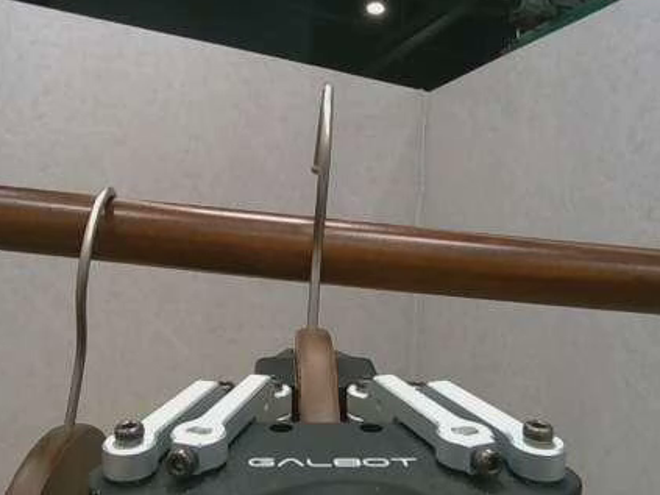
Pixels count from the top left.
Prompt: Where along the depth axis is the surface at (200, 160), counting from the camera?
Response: About 81.7 inches from the camera.

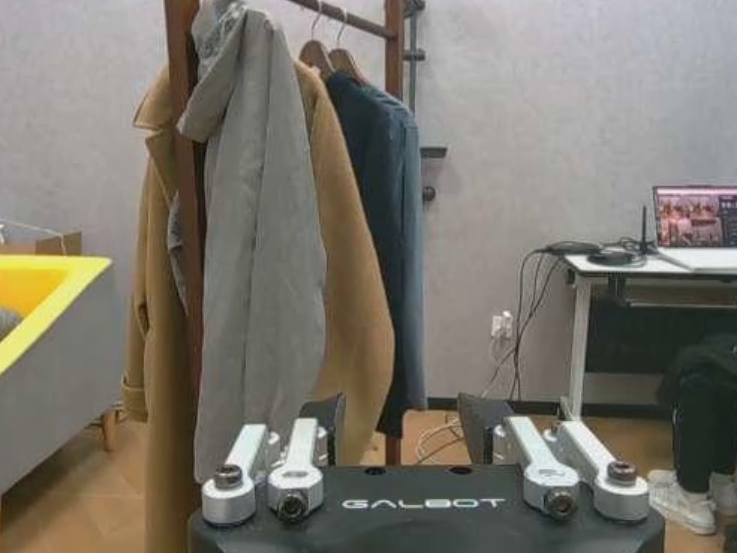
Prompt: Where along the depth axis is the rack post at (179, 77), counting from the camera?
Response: About 34.5 inches from the camera.

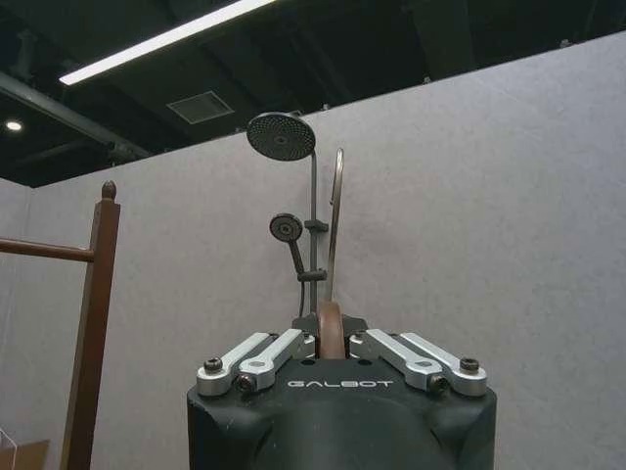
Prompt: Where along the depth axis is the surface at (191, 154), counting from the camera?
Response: About 75.1 inches from the camera.

